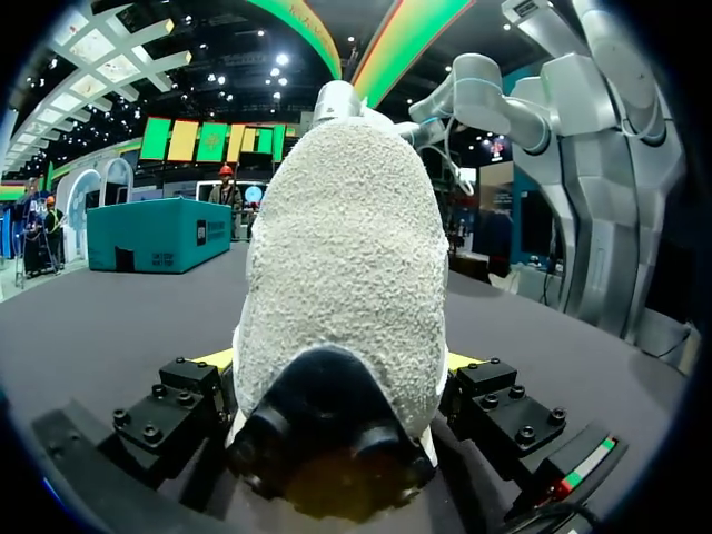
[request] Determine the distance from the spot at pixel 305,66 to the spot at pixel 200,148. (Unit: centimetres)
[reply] My estimate is 292.8 centimetres.
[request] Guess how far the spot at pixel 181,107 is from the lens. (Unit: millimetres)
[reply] 3599 millimetres.
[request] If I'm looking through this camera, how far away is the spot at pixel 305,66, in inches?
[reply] Roughly 138.4 inches from the viewpoint.
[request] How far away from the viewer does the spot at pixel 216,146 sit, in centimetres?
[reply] The depth is 422.3 centimetres.
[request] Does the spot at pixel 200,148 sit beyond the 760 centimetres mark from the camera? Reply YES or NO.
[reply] NO.
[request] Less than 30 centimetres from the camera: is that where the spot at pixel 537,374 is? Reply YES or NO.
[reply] YES.
